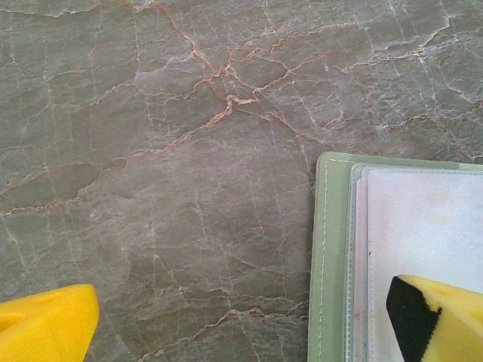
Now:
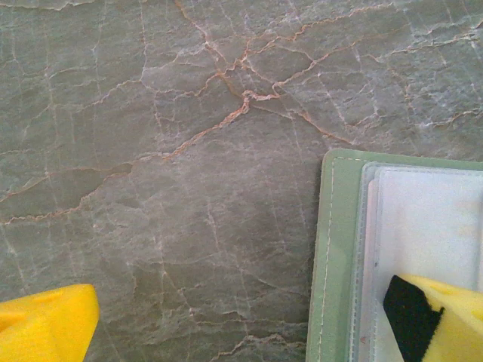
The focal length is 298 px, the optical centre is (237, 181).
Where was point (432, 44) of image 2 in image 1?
[388, 58]
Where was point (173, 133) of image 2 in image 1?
[164, 131]
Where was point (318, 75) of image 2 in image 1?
[292, 82]
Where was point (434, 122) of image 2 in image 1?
[389, 125]
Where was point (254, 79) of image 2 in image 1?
[237, 85]
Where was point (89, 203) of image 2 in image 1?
[86, 194]
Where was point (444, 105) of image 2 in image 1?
[397, 111]
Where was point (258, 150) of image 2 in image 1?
[240, 147]
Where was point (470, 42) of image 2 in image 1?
[419, 58]
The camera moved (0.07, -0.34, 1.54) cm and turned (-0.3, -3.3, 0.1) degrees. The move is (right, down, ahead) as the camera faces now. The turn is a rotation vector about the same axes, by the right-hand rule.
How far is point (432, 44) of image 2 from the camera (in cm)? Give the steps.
Match in image 1: (388, 58)
Lens distortion: small
Without the rotation = (388, 58) rotated by (0.3, 3.3, -0.1) degrees = (410, 52)
Shift in x = 410 - 432 = -22 px
Pixels from centre = 410 - 237 = 173 px
Depth = (focal length * move right - pixels from centre * move ahead) / shift = (298 * 0.07 - 173 * 1.54) / (-22) = (20.86 - 266.42) / (-22) = -245.56 / (-22) = 11.2 cm
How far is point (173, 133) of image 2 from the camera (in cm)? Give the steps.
Match in image 1: (164, 131)
Lens distortion: small
Without the rotation = (164, 131) rotated by (0.3, 3.3, -0.1) degrees = (182, 130)
Shift in x = 182 - 173 = 9 px, too small to triangulate
Depth: about 12.0 cm
